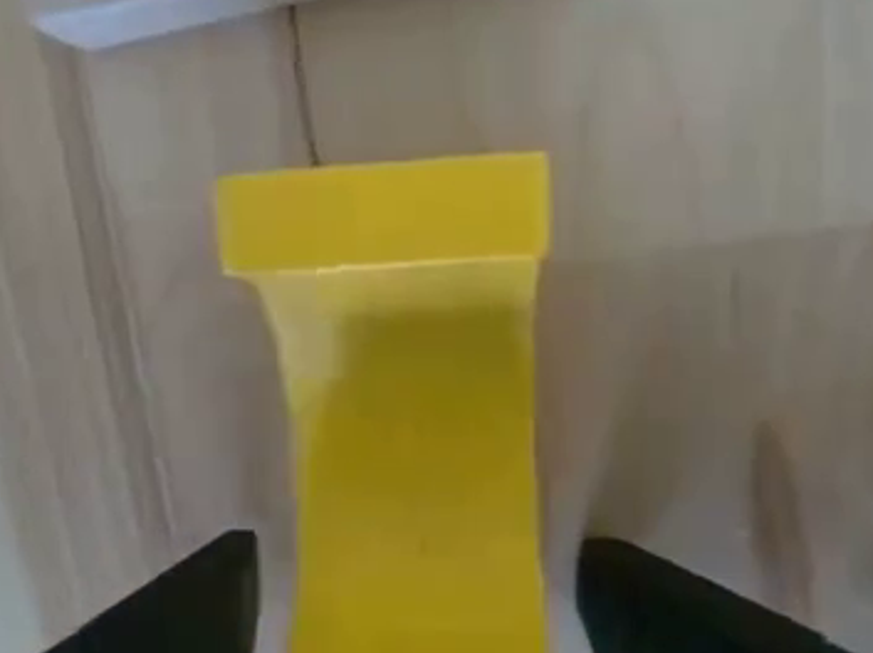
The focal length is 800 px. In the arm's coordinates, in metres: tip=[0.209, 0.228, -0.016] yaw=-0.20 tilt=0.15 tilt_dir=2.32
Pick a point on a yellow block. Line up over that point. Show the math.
Yellow block: at (419, 453)
Where the gripper would land: (427, 554)
Gap right in the image ≈ -0.001 m
Gap up in the image ≈ 0.020 m
Image right, in the arm's axes = (cos(yaw), sin(yaw)) = (cos(-0.20), sin(-0.20)) = (0.980, -0.199)
Image up, in the arm's axes = (-sin(yaw), cos(yaw)) = (0.199, 0.980)
Move = gap right × image right + gap up × image up = -0.001 × (0.980, -0.199) + 0.020 × (0.199, 0.980) = (0.003, 0.020) m
Target = tip + move = (0.209, 0.228) + (0.003, 0.020) = (0.212, 0.248) m
Length of the move = √(0.003² + 0.020²) = 0.02022 m
Already lined up (within 0.02 m)? 0.02022 ≥ 0.02, so no
